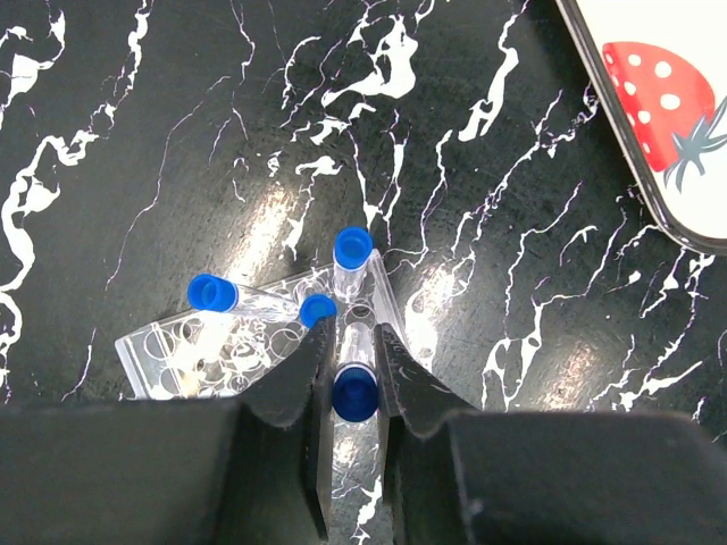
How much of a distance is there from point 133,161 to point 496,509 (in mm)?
245

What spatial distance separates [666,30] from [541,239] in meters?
0.12

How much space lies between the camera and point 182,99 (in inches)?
8.89

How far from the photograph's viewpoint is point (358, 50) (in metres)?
0.22

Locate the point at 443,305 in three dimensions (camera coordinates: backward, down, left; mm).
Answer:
(-243, 16, -43)

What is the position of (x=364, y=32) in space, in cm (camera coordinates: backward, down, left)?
(-22.3, -12.4, 0.1)

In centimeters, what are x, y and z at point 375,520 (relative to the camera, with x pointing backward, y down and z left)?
(-25.9, 14.4, -0.6)

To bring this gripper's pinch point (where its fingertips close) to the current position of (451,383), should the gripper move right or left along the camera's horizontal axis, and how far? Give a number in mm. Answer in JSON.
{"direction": "right", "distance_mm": 50}

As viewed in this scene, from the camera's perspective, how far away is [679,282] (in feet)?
0.80

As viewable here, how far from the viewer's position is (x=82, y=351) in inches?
9.55

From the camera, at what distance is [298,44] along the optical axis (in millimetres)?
223

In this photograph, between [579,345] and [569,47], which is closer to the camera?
[569,47]

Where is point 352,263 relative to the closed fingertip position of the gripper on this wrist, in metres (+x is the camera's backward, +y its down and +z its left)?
(-0.003, -0.024, 0.002)

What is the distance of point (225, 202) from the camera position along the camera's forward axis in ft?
0.77

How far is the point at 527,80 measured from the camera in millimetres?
228

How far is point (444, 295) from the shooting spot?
0.24 metres

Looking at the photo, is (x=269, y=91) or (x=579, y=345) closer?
(x=269, y=91)

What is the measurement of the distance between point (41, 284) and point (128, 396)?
0.252 ft

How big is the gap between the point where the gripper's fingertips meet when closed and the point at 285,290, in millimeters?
100

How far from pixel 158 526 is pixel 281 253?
0.21 m

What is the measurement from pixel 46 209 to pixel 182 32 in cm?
11.7

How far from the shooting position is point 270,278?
239 mm

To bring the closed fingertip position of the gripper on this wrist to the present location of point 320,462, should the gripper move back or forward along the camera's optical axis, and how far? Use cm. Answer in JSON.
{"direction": "back", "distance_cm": 5.1}

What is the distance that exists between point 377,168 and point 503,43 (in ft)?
0.30
